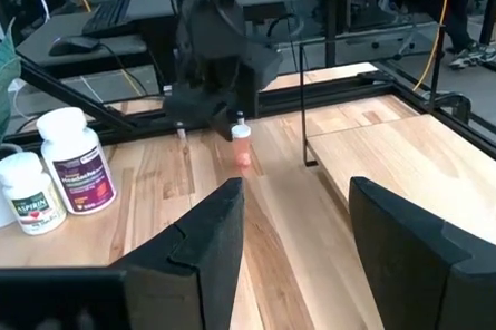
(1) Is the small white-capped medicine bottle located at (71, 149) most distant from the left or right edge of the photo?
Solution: Right
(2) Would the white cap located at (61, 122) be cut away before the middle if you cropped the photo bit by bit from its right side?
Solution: No
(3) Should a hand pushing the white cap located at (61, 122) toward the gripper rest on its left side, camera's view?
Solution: Yes
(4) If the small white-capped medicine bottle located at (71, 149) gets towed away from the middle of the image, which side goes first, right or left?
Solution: Left
